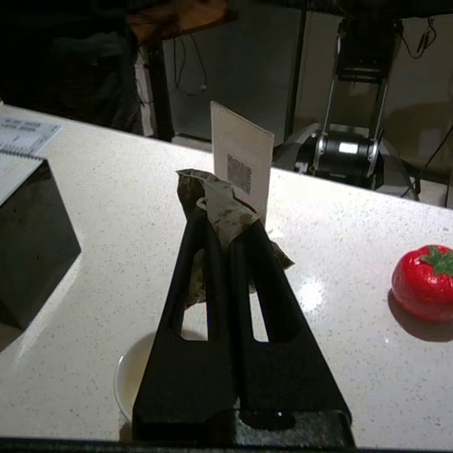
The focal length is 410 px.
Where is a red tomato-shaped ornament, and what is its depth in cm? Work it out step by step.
Position in the image: (435, 285)
Endpoints: (417, 317), (451, 250)
Span in the image = sqrt((451 - 417)**2 + (317 - 250)**2) = 75 px
True span ~ 7.8 cm
Distance = focal length * true span / span in the image = 410 * 7.8 / 75 = 42.6 cm
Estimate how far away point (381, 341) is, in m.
0.428
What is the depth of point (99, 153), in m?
0.703
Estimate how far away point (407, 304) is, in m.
0.423
